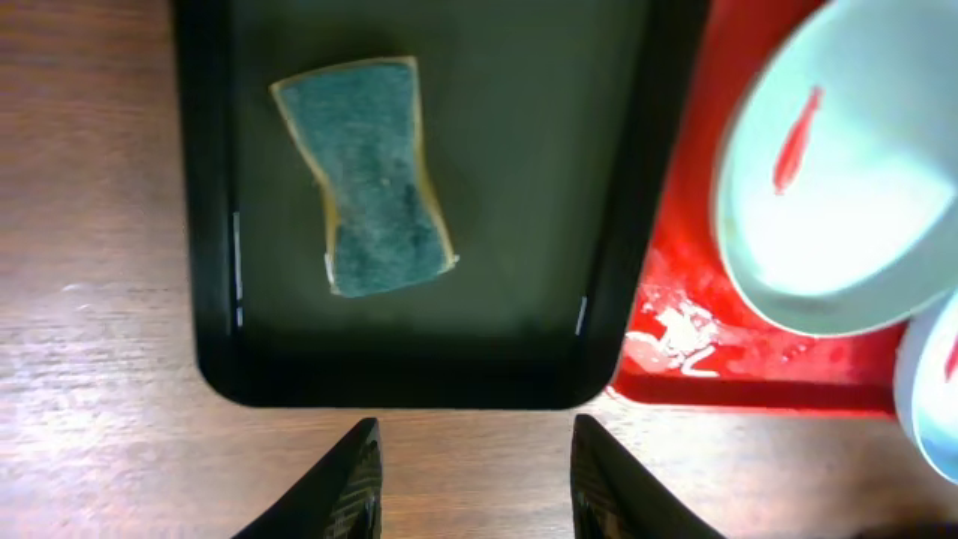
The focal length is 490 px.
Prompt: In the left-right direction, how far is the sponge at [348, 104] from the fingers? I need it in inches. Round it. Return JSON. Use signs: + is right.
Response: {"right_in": -2}

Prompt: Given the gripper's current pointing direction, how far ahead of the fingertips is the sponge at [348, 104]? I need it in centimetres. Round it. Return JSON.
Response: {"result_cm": 12}

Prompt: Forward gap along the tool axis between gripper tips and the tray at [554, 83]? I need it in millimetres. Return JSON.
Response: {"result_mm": 161}

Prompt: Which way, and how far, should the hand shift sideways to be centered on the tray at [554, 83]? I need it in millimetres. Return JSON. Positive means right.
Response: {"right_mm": 34}

